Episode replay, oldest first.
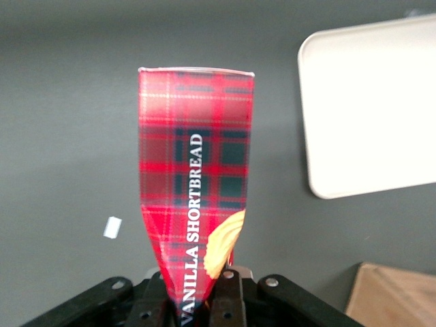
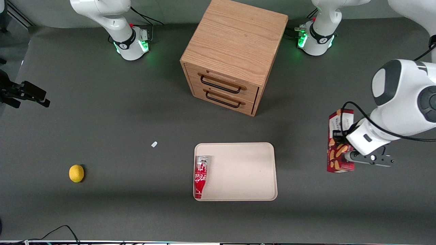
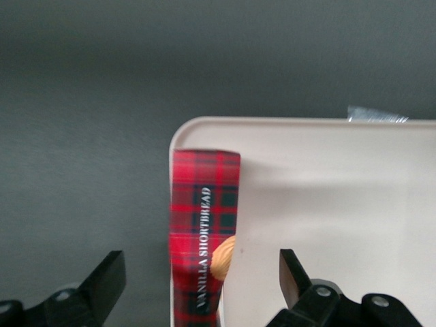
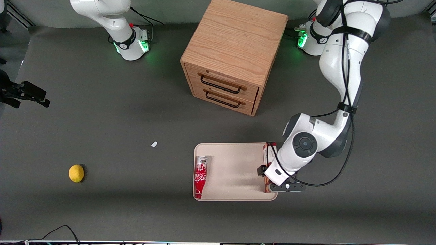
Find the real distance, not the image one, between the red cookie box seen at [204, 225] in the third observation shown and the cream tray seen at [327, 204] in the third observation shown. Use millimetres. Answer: Approximately 167 mm.
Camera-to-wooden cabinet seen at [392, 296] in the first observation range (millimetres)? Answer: Roughly 391 mm.
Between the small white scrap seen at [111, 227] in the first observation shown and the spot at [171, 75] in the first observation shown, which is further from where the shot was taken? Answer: The small white scrap seen at [111, 227] in the first observation shown is farther.
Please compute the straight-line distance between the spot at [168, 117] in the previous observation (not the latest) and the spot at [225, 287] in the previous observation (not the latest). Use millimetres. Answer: Roughly 177 mm in a straight line.
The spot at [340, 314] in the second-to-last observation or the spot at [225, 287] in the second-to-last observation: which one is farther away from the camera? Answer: That would be the spot at [225, 287] in the second-to-last observation.
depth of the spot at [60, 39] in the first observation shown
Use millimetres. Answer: Roughly 399 mm.
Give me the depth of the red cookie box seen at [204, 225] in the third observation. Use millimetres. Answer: Around 153 mm.
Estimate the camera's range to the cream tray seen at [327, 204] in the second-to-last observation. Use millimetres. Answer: Close to 270 mm.
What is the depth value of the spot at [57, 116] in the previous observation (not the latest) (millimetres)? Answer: 249 mm from the camera.
